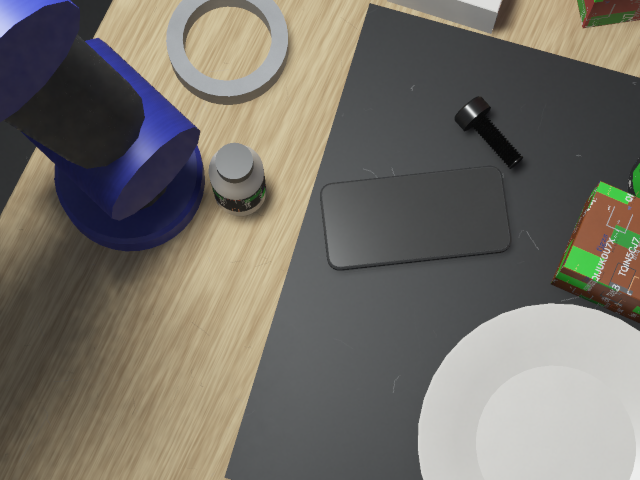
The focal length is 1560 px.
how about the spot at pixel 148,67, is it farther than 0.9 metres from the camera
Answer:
yes
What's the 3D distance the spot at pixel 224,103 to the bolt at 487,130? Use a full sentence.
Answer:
Going straight from the spot at pixel 224,103 to the bolt at 487,130 covers 0.23 metres.
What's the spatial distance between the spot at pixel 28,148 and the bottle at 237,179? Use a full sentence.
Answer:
The vector from the spot at pixel 28,148 to the bottle at 237,179 has a length of 0.79 metres.
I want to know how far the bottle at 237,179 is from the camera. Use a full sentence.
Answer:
In camera coordinates, the bottle at 237,179 has a depth of 1.24 metres.
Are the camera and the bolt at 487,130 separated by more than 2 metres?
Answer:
no
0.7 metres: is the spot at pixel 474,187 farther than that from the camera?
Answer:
yes
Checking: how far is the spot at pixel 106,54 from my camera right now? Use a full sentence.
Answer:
The range from the camera to the spot at pixel 106,54 is 1.16 metres.
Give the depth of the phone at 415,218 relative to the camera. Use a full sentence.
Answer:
The phone at 415,218 has a depth from the camera of 1.31 metres.
